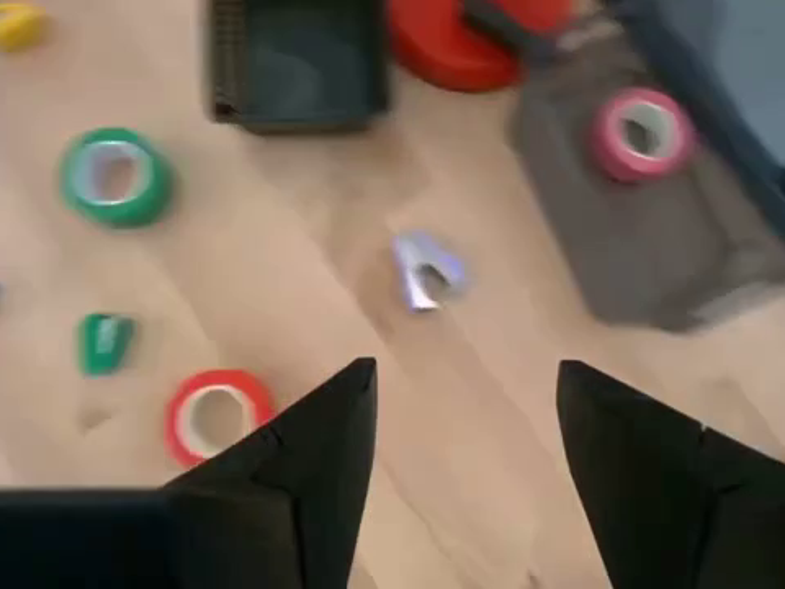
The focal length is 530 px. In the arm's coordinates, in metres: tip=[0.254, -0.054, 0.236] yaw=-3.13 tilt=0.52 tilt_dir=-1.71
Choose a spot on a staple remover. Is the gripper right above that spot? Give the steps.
Staple remover: at (422, 265)
Where the gripper would land: (408, 376)
Gap right in the picture ~ 0.009 m
Gap up in the picture ~ 0.075 m
Picture right, in the arm's axes = (cos(yaw), sin(yaw)) = (cos(-3.13), sin(-3.13)) = (-1.000, -0.012)
Picture up, in the arm's axes = (-sin(yaw), cos(yaw)) = (0.012, -1.000)
Move = gap right * picture right + gap up * picture up = 0.009 * (-1.000, -0.012) + 0.075 * (0.012, -1.000) = (-0.008, -0.075) m
New position = tip + move = (0.254, -0.054) + (-0.008, -0.075) = (0.246, -0.129) m
Length of the move = sqrt((-0.008)**2 + (-0.075)**2) = 0.075 m
Lined up (within 0.02 m)? 0.075 >= 0.02, so no
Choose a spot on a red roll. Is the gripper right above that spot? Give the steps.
Red roll: at (218, 418)
Where the gripper would land: (408, 376)
Gap right in the picture ~ -0.123 m
Gap up in the picture ~ -0.027 m
Picture right, in the arm's axes = (cos(yaw), sin(yaw)) = (cos(-3.13), sin(-3.13)) = (-1.000, -0.012)
Picture up, in the arm's axes = (-sin(yaw), cos(yaw)) = (0.012, -1.000)
Move = gap right * picture right + gap up * picture up = -0.123 * (-1.000, -0.012) + (-0.027) * (0.012, -1.000) = (0.123, 0.028) m
New position = tip + move = (0.254, -0.054) + (0.123, 0.028) = (0.377, -0.026) m
Length of the move = sqrt(0.123**2 + 0.028**2) = 0.126 m
Lined up (within 0.02 m)? 0.126 >= 0.02, so no
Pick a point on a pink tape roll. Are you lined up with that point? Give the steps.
Pink tape roll: at (640, 134)
Where the gripper would land: (408, 376)
Gap right in the picture ~ 0.167 m
Gap up in the picture ~ 0.174 m
Picture right, in the arm's axes = (cos(yaw), sin(yaw)) = (cos(-3.13), sin(-3.13)) = (-1.000, -0.012)
Picture up, in the arm's axes = (-sin(yaw), cos(yaw)) = (0.012, -1.000)
Move = gap right * picture right + gap up * picture up = 0.167 * (-1.000, -0.012) + 0.174 * (0.012, -1.000) = (-0.165, -0.176) m
New position = tip + move = (0.254, -0.054) + (-0.165, -0.176) = (0.089, -0.230) m
Length of the move = sqrt((-0.165)**2 + (-0.176)**2) = 0.241 m
Lined up (within 0.02 m)? 0.241 >= 0.02, so no
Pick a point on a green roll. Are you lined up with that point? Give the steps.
Green roll: at (115, 175)
Where the gripper would land: (408, 376)
Gap right in the picture ~ -0.197 m
Gap up in the picture ~ 0.132 m
Picture right, in the arm's axes = (cos(yaw), sin(yaw)) = (cos(-3.13), sin(-3.13)) = (-1.000, -0.012)
Picture up, in the arm's axes = (-sin(yaw), cos(yaw)) = (0.012, -1.000)
Move = gap right * picture right + gap up * picture up = -0.197 * (-1.000, -0.012) + 0.132 * (0.012, -1.000) = (0.199, -0.130) m
New position = tip + move = (0.254, -0.054) + (0.199, -0.130) = (0.453, -0.184) m
Length of the move = sqrt(0.199**2 + (-0.130)**2) = 0.238 m
Lined up (within 0.02 m)? 0.238 >= 0.02, so no
